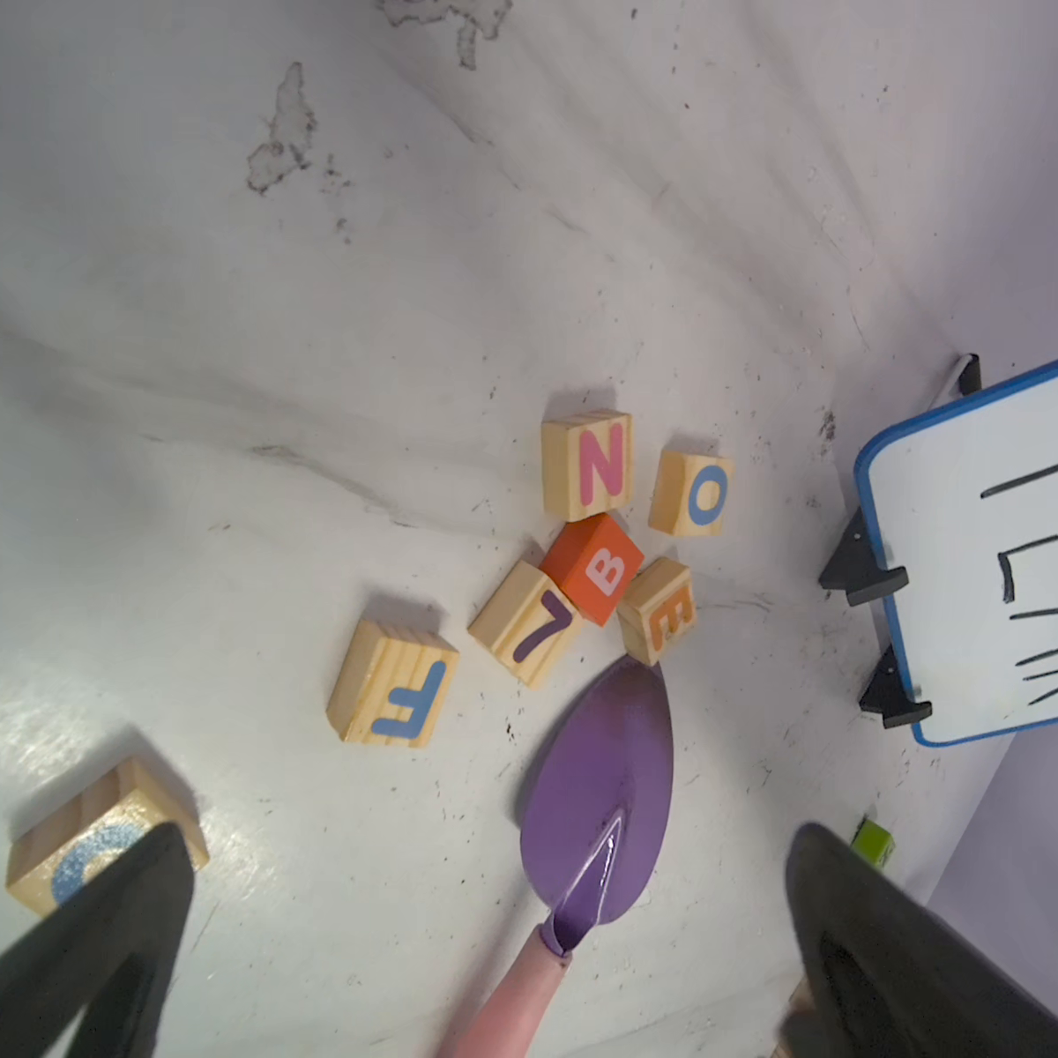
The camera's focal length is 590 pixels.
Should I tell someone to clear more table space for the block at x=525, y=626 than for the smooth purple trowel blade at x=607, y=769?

No

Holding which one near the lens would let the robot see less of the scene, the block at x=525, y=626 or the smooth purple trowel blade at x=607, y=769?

The smooth purple trowel blade

